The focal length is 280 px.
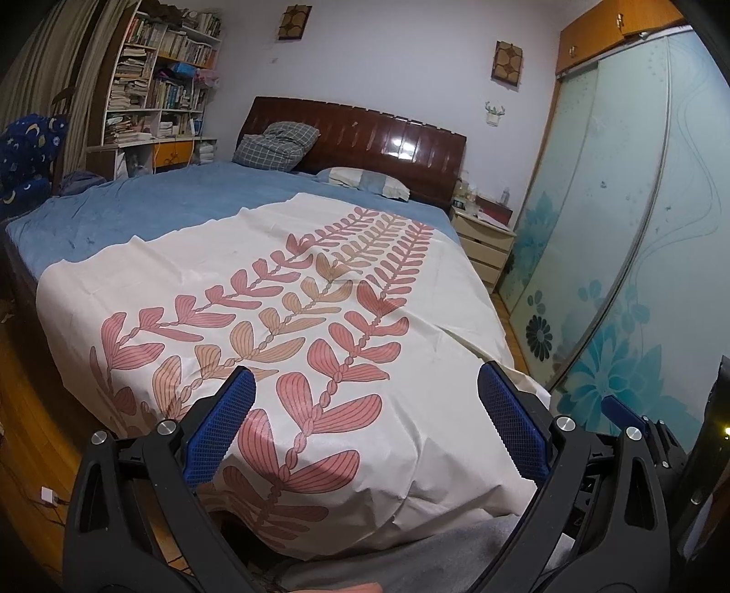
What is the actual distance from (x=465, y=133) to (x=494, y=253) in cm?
99.1

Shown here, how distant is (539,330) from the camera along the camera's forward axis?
129.5cm

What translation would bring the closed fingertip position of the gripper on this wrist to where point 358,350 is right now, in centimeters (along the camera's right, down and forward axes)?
(-0.8, 4.1, 23.5)

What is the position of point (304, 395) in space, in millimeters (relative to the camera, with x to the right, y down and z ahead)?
(-58, 99, 256)

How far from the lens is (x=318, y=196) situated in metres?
1.221

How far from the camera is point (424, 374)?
0.340 metres

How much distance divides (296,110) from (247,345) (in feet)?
7.452

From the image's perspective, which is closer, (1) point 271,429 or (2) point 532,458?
(2) point 532,458

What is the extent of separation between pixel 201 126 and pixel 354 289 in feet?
9.083

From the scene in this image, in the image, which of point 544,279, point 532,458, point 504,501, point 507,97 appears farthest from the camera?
point 507,97

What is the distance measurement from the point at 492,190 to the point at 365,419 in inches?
88.82

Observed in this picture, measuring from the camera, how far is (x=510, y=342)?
1.493 m

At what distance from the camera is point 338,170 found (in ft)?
6.018

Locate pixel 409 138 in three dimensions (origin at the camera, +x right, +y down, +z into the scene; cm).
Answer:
(34.0, -118.0, 189.5)

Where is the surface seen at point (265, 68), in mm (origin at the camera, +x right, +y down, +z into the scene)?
(-910, -2065, 1839)

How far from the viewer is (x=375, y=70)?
5.832 ft

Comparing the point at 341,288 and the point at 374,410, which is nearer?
the point at 374,410

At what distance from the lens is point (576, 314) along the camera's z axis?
1025mm

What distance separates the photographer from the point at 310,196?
1215 millimetres

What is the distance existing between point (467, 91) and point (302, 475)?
98.15 inches

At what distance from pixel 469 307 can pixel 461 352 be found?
0.640 ft

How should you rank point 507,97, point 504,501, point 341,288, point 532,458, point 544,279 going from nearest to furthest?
point 532,458, point 504,501, point 341,288, point 544,279, point 507,97

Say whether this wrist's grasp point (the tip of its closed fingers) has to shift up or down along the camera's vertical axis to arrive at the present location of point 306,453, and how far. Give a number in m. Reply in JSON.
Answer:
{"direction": "down", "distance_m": 0.099}

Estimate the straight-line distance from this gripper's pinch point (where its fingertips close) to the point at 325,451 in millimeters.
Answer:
130

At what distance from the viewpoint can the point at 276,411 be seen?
0.231m

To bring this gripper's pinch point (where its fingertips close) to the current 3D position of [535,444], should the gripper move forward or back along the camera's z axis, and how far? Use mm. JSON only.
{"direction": "back", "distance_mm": 63}

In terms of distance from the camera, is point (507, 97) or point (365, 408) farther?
point (507, 97)
